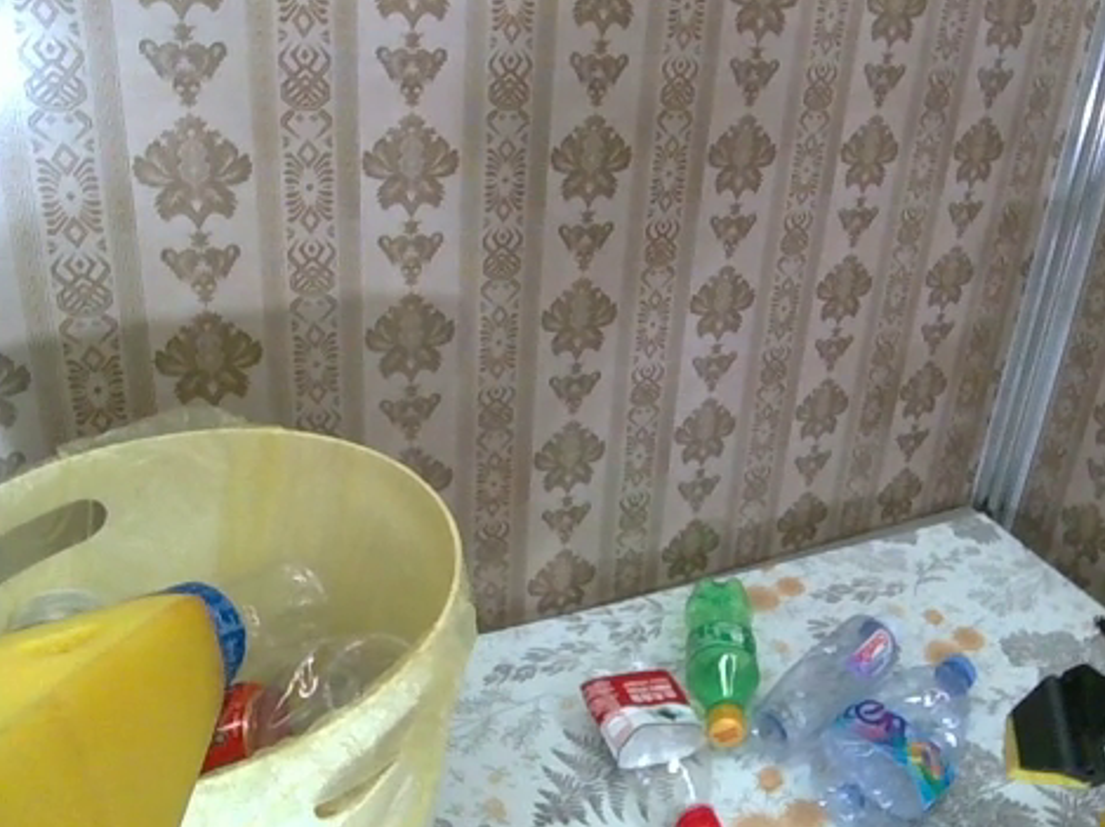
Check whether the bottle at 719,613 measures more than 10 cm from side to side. nope
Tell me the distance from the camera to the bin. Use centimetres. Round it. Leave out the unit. 54
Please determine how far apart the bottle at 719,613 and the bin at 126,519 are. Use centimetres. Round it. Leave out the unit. 48
